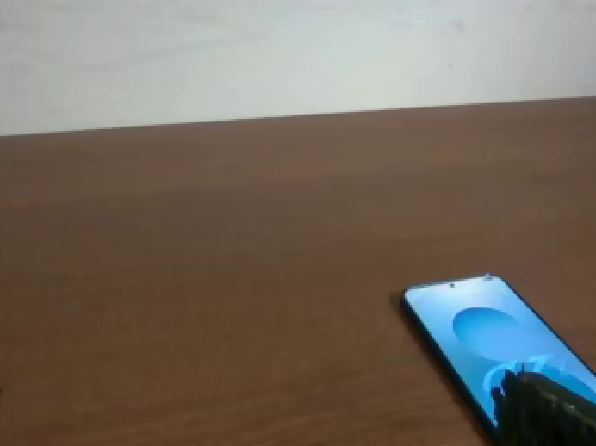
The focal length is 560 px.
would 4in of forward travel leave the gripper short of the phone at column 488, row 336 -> Yep.
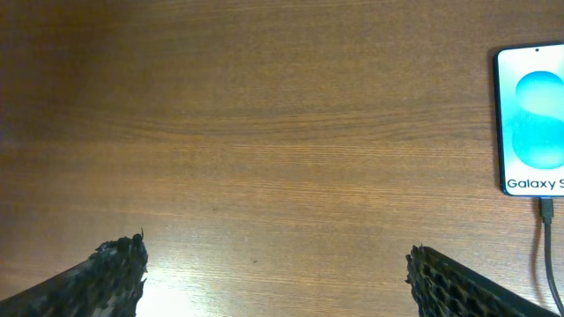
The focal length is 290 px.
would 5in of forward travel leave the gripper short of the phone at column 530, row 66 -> Yep.
